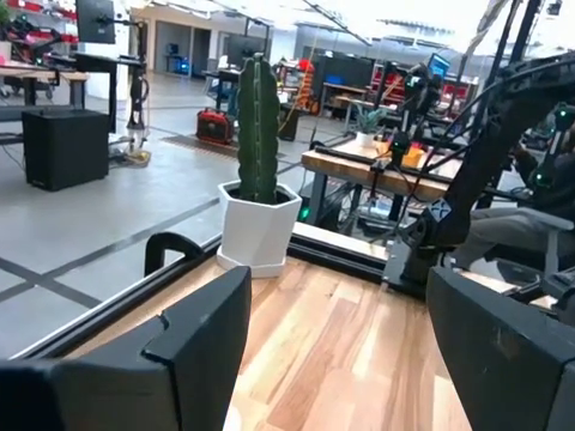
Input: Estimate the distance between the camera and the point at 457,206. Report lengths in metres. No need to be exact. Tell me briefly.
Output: Approximately 0.6 m.
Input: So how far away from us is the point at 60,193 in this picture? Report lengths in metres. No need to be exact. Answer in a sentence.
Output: The camera is 3.3 m from the point at 60,193.
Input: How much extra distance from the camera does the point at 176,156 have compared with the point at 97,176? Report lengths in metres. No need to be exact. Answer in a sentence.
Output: Depth difference is 1.2 m.
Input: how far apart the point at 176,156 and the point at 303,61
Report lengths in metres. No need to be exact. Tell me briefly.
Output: Somewhere around 2.0 m.
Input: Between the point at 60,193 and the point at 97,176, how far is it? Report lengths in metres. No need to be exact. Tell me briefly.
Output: ~0.4 m
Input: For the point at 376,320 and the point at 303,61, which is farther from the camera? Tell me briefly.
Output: Probably the point at 303,61.
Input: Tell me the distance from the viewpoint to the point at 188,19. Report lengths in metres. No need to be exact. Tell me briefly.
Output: About 5.3 m from the camera.
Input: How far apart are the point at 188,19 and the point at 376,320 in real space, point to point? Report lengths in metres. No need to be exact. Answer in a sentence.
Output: It's about 5.6 m.
